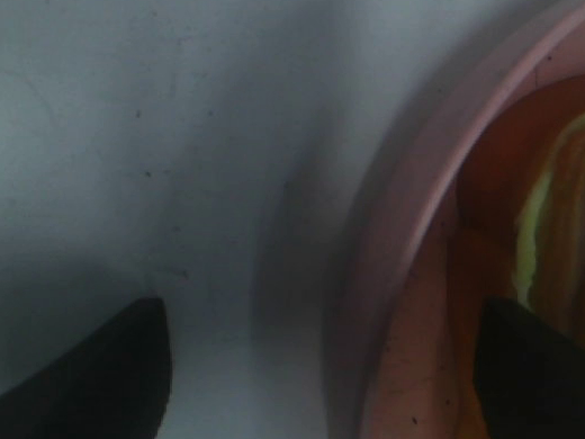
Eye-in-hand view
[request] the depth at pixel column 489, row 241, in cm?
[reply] 13.2 cm
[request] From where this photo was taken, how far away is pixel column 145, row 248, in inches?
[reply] 4.8 in
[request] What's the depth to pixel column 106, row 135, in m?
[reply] 0.113 m
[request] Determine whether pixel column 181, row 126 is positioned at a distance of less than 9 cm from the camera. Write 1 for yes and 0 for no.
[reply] 0
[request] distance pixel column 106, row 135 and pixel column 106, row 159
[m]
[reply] 0.005 m
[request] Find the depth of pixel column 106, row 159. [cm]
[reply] 11.4 cm
